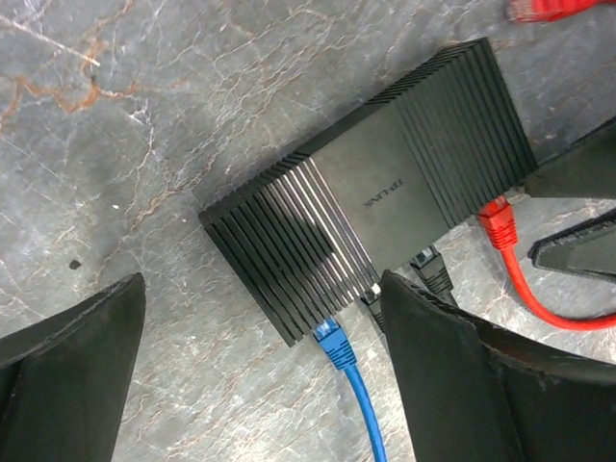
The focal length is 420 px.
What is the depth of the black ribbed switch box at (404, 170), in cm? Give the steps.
Physical size ≈ 13.7 cm
Opposite edges: (243, 281), (510, 99)
Size in pixels = √((510 − 243)² + (281 − 99)²) = 323 px
Distance from the camera = focal length × physical size / size in pixels = 420 × 13.7 / 323 = 17.8 cm
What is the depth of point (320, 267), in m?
0.175
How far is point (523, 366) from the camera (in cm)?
7.1
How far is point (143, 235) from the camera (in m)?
0.183
